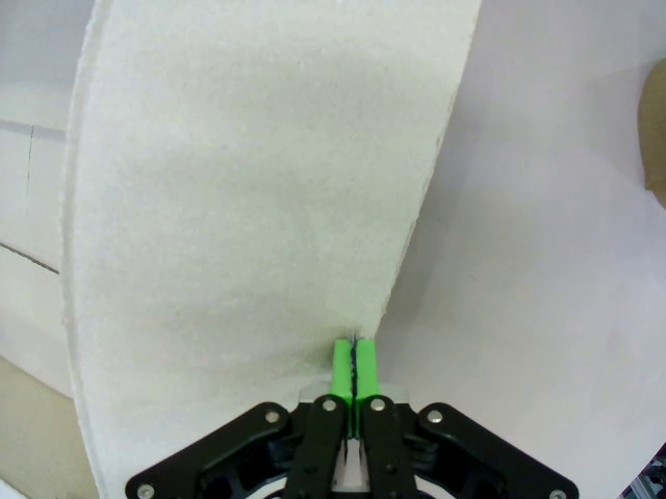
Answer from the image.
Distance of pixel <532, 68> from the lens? 15.4 centimeters
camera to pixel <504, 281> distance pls 19.2 centimeters
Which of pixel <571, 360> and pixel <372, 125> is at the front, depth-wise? pixel <372, 125>
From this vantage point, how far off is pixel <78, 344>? 10.5 centimeters
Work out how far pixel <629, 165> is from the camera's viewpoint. 16.4 centimeters
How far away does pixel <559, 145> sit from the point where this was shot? 16.6 centimeters
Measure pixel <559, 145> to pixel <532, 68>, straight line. 4.3 centimeters
